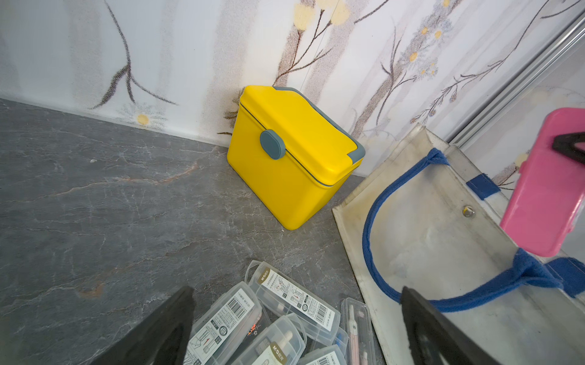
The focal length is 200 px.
Would you say the spot at x=204, y=172 or the spot at x=415, y=143 is farther from the camera? spot at x=204, y=172
Is the spot at x=357, y=327 less than 700 mm out from the lens? Yes.
So how far is the spot at x=415, y=143 from the spot at x=204, y=189 in millimeters? No need to be exact. Number only. 346
Guess how far the spot at x=127, y=340 is from the lens. (Unit: millimeters) No need to be exact. Number only. 66
Between the spot at x=351, y=108 and the spot at x=235, y=249, which is at greater depth? spot at x=351, y=108
